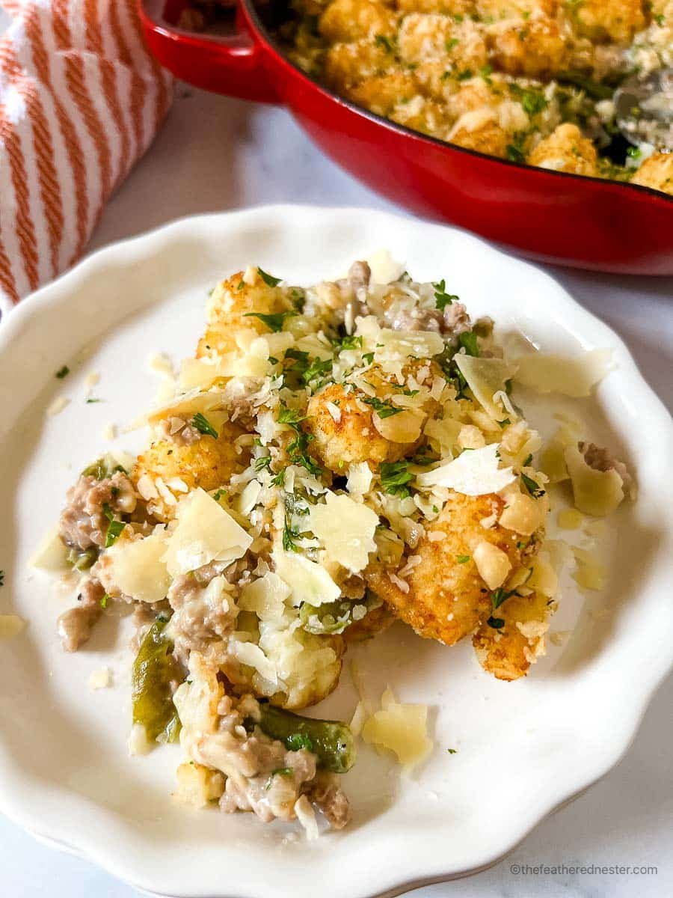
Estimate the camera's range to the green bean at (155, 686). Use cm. roughly 33.1 cm
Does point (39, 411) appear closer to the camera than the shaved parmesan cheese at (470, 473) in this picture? no
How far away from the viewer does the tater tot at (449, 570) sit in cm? roughly 32.0 cm
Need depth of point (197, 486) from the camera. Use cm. roughly 34.4 cm
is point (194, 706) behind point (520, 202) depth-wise no
